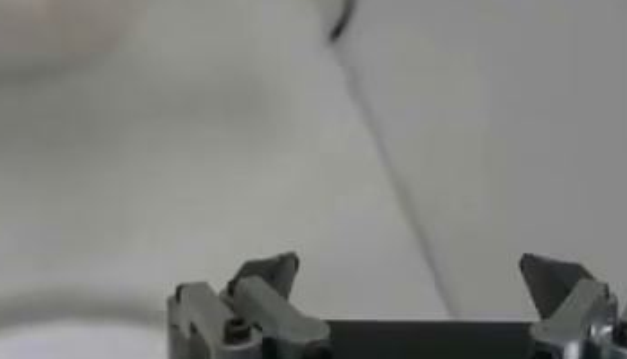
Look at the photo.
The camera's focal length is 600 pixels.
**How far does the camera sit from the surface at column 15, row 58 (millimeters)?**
I'd estimate 387 mm.

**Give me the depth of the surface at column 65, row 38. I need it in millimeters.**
Depth: 410 mm.

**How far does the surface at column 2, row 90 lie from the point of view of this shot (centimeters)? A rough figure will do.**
It's 38 cm away.

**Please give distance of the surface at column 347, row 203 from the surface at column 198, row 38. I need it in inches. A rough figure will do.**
About 7 in, straight-line.

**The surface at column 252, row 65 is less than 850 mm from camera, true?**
yes

